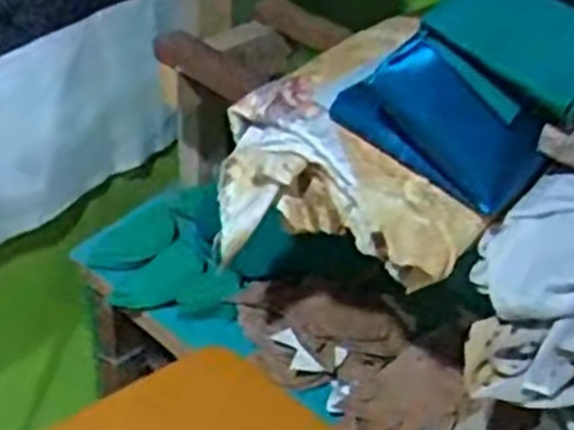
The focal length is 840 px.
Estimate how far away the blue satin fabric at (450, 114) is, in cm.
65.3
